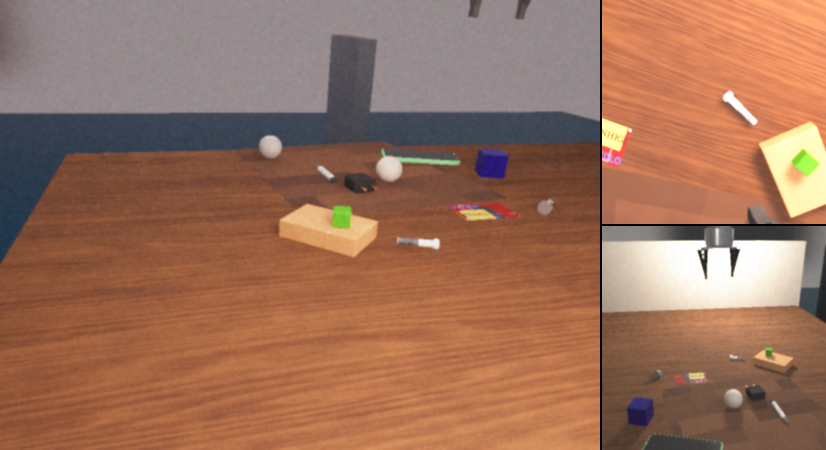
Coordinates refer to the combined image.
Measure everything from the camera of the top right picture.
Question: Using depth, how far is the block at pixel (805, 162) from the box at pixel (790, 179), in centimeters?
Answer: 3.8 centimeters

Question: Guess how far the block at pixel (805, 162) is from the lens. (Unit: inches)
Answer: 15.8 inches

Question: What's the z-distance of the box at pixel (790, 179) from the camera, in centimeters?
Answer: 42.9 centimeters

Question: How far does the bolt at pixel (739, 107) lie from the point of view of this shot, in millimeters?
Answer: 418 millimeters

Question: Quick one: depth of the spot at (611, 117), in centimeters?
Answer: 42.1 centimeters

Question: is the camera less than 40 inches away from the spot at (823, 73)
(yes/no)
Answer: Yes

